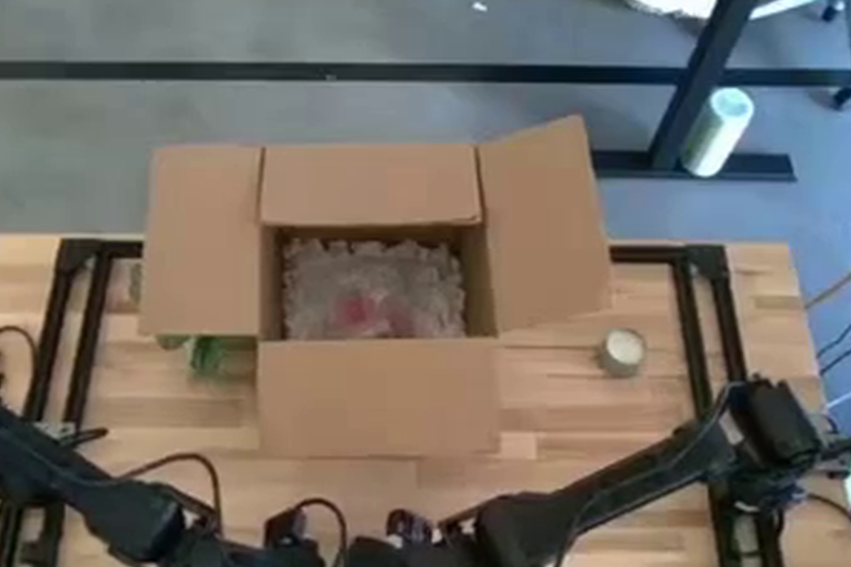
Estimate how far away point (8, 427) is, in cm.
67.9
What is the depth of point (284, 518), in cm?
87.0
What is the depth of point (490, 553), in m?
0.709
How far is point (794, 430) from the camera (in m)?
0.676
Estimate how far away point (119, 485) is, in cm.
72.2
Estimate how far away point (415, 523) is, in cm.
87.3
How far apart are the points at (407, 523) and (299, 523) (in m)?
0.116
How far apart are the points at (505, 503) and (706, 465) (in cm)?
17.0
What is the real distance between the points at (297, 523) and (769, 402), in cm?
47.8
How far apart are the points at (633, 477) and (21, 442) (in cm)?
52.2
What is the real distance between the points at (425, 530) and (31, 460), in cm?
40.8
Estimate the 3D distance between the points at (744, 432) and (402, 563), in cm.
32.2
